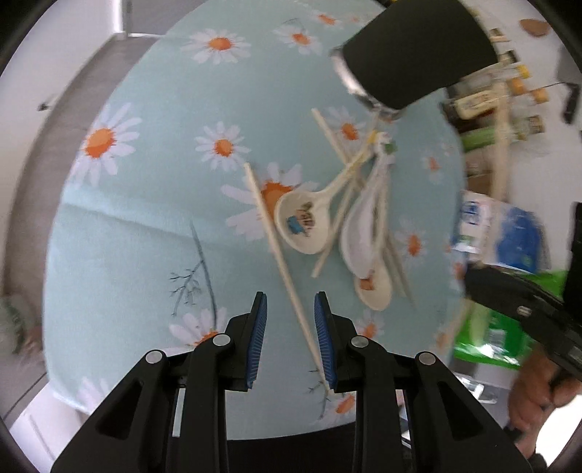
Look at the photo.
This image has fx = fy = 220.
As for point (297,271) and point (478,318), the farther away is point (478,318).
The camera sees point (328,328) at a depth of nine centimetres.
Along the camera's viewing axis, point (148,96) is eleven centimetres out.
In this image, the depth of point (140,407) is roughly four centimetres.
